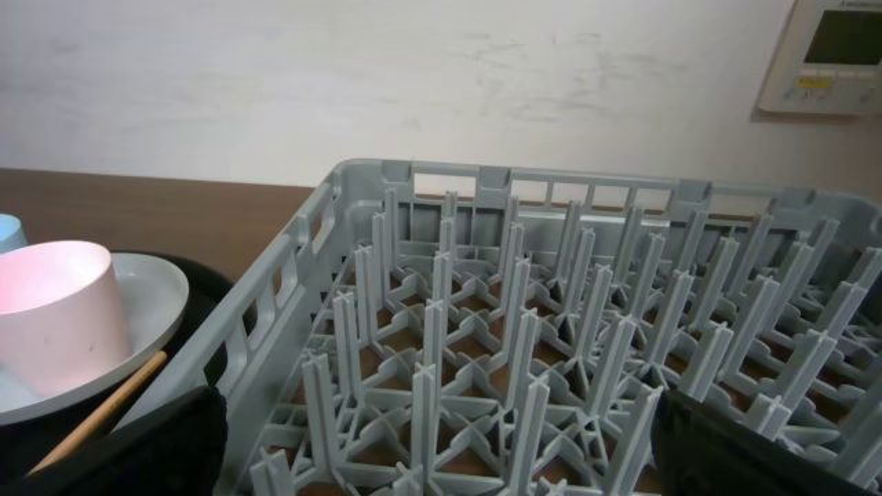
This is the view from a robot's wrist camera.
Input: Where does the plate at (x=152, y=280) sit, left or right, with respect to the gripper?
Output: Horizontally, the plate at (x=152, y=280) is offset from the gripper to the left.
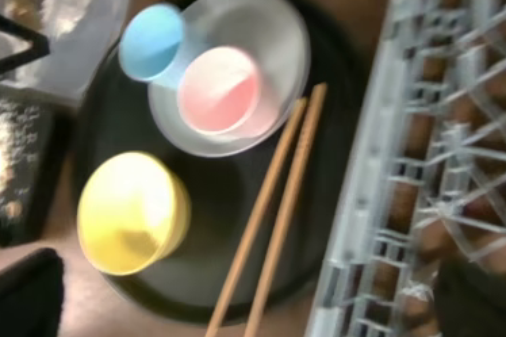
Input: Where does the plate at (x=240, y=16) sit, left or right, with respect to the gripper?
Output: Horizontally, the plate at (x=240, y=16) is offset from the gripper to the left.
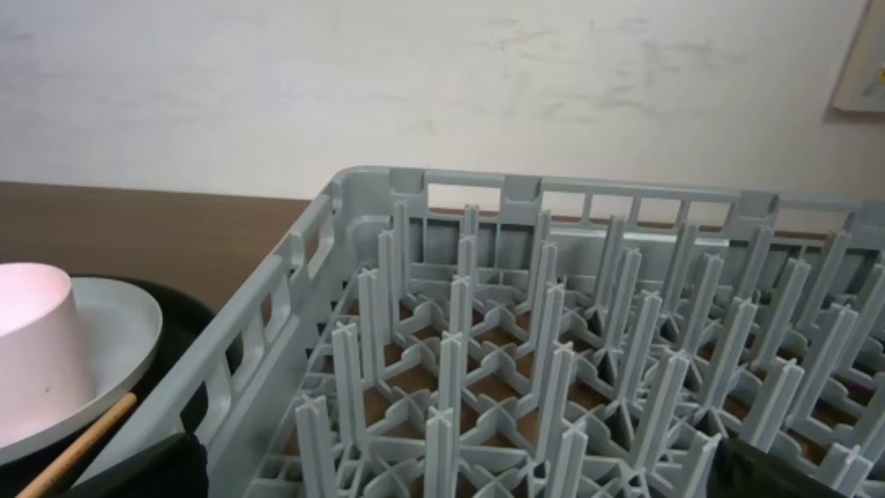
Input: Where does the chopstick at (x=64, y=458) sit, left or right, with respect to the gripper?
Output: Horizontally, the chopstick at (x=64, y=458) is offset from the gripper to the left.
